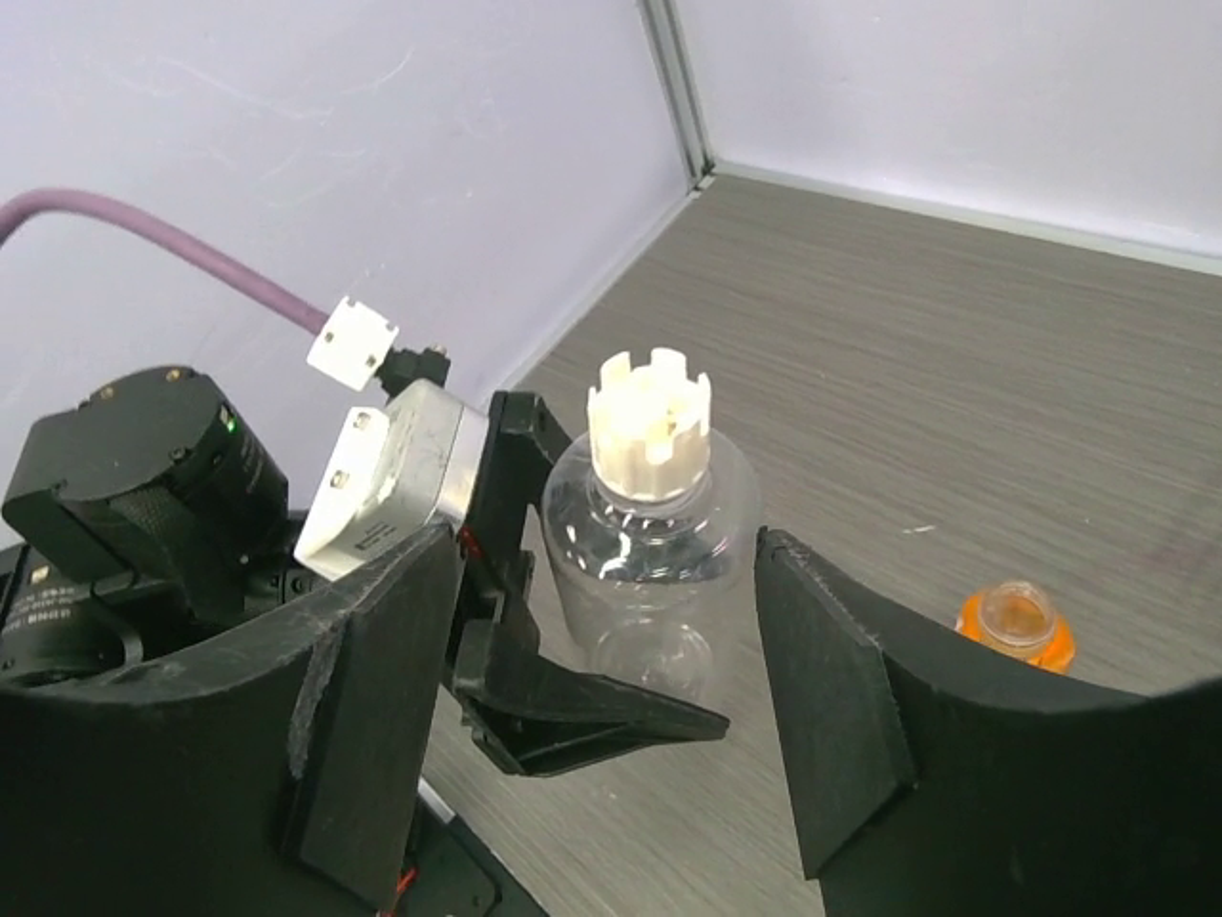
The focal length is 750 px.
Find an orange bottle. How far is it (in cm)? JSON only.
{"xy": [1012, 616], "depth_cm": 40.9}
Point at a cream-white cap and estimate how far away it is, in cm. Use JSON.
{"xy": [646, 411], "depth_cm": 18.2}
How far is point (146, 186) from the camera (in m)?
0.549
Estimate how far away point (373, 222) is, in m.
0.686
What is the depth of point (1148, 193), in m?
0.627
